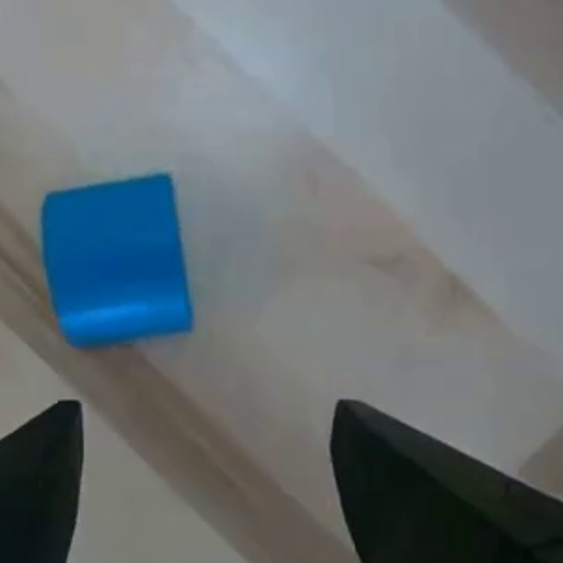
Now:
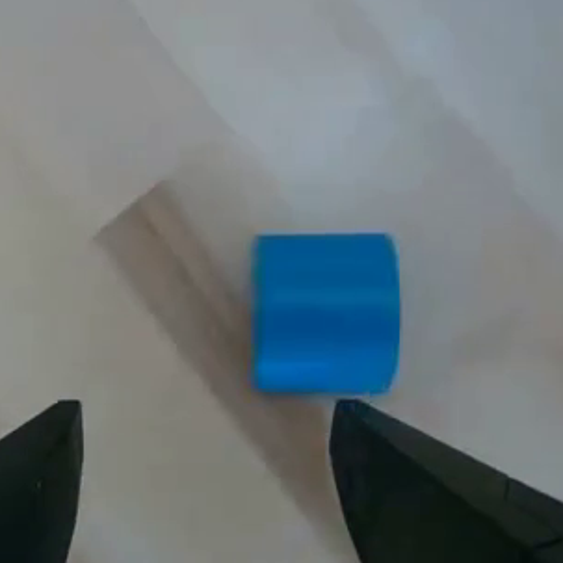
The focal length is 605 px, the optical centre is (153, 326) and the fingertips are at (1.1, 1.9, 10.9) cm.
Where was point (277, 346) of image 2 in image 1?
[75, 299]
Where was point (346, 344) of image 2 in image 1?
[137, 280]
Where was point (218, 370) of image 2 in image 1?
[44, 333]
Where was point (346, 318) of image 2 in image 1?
[134, 262]
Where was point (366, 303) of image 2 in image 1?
[149, 245]
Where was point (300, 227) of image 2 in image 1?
[90, 180]
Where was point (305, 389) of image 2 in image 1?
[114, 336]
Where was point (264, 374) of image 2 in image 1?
[70, 328]
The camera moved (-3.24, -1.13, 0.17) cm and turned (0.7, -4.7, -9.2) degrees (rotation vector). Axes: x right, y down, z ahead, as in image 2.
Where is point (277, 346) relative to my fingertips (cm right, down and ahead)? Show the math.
Same point in image 1: (75, 299)
Lens distortion: small
Without the rotation = (75, 299) rotated by (-0.7, 4.7, 9.2) degrees = (130, 298)
Shift in x = 130 - 277 = -147 px
Pixels from centre = 130 - 153 = -23 px
Depth = (focal length * move right - pixels from centre * move ahead) / shift = (605 * (-3.24) - (-23) * 0.17) / (-147) = (-1960.2 - (-3.91)) / (-147) = -1956.29 / (-147) = 13.3 cm
Right of the camera = (x - centre x) * depth / focal length = (277 - 153) * 13.3 / 605 = 2.7 cm
Down from the camera = (y - centre y) * depth / focal length = (346 - 326) * 13.3 / 605 = 0.4 cm
Offset = (right, down, depth) - fingertips = (2.7, 0.4, 13.3) - (1.1, 1.9, 10.9) = (1.6, -1.5, 2.4) cm
Would the fingertips close on that exact spot? no
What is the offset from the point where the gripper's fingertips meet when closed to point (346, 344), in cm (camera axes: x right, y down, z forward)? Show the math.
Same point in image 1: (137, 280)
Lens distortion: small
Without the rotation = (137, 280) rotated by (-0.7, 4.7, 9.2) degrees = (193, 289)
Shift in x = 193 - 346 = -153 px
Pixels from centre = 193 - 153 = 40 px
Depth = (focal length * move right - pixels from centre * move ahead) / shift = (605 * (-3.24) - 40 * 0.17) / (-153) = (-1960.2 - 6.8) / (-153) = -1967 / (-153) = 12.9 cm
Right of the camera = (x - centre x) * depth / focal length = (346 - 153) * 12.9 / 605 = 4.1 cm
Down from the camera = (y - centre y) * depth / focal length = (344 - 326) * 12.9 / 605 = 0.4 cm
Offset = (right, down, depth) - fingertips = (4.1, 0.4, 12.9) - (1.1, 1.9, 10.9) = (3.0, -1.5, 2.0) cm
Would the fingertips close on that exact spot? no
